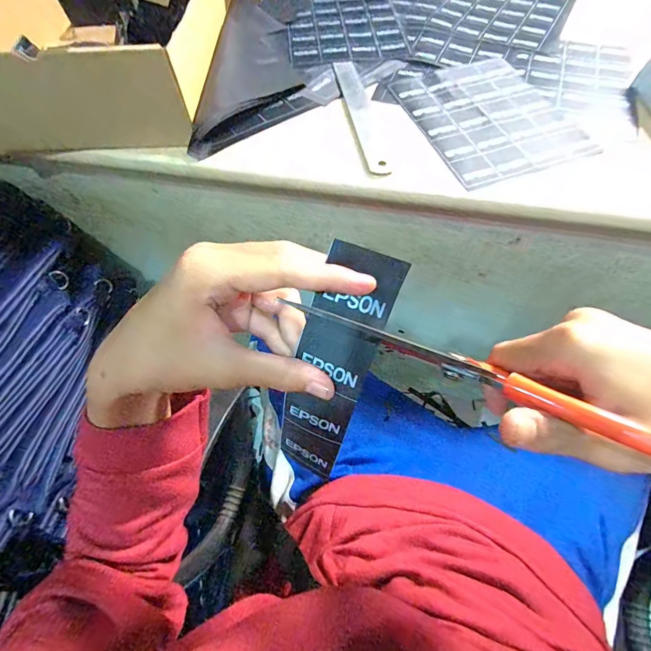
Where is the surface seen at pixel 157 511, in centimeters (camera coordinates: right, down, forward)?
(-12.5, 13.9, 28.5)

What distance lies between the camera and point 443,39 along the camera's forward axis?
532 mm

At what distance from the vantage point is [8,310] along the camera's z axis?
0.46m

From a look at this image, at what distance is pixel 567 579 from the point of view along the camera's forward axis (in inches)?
14.28

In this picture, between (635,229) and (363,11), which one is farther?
(363,11)

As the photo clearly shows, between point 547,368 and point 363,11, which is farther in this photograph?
point 363,11

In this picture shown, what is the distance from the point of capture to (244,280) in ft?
0.57

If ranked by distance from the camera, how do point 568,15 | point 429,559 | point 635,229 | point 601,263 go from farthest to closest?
1. point 568,15
2. point 601,263
3. point 635,229
4. point 429,559

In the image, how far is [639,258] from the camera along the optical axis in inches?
17.03

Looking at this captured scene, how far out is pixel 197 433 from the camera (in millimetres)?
292

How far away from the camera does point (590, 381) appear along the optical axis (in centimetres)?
17.9

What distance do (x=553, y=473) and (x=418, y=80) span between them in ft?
1.67

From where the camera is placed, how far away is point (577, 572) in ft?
1.29

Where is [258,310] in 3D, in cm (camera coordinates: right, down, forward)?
(-3.9, -0.8, 21.9)

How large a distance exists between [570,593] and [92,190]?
2.457ft

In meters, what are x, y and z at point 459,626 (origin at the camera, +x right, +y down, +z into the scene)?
(0.104, 0.233, 0.296)

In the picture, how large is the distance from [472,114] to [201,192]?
344 mm

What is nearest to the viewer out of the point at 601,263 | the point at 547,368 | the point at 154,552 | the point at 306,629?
the point at 547,368

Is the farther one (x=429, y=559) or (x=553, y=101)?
(x=553, y=101)

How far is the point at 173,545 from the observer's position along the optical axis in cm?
31.8

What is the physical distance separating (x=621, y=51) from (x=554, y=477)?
0.56 metres

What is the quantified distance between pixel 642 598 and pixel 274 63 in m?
0.82

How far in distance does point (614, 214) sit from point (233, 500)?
1.922ft
